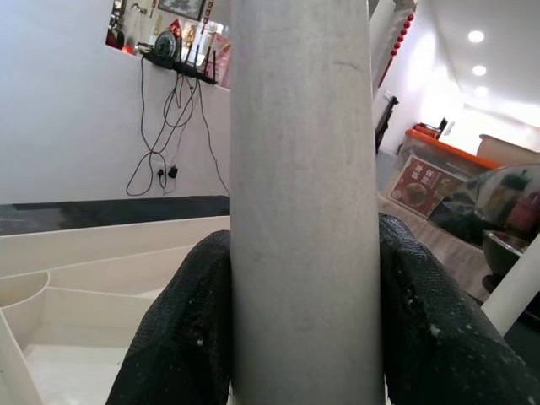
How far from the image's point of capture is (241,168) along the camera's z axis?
73 mm

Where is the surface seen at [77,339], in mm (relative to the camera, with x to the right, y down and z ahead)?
(-128, 93, 224)

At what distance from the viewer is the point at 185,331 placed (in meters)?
0.06

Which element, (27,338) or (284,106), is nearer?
(284,106)

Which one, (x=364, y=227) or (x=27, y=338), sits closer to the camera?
(x=364, y=227)

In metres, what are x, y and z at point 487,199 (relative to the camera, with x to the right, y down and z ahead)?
(0.710, 0.001, 1.111)

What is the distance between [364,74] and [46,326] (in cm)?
25.5

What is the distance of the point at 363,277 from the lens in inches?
2.73

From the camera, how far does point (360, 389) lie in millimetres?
67

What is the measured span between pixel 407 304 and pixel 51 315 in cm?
24.9

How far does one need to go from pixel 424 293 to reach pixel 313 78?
4.6 cm

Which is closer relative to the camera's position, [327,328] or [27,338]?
[327,328]

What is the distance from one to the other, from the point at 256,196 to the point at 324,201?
1.4 centimetres

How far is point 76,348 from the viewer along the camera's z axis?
8.57 inches

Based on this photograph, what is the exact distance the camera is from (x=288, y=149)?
6.8 centimetres

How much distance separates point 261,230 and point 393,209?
1.28 m

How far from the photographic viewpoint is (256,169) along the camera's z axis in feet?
0.23

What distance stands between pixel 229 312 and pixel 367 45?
0.07 meters

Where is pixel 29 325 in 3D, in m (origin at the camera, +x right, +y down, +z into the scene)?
(-0.155, 0.081, 0.219)

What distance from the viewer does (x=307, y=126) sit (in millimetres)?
68

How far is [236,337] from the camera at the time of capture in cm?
7.3
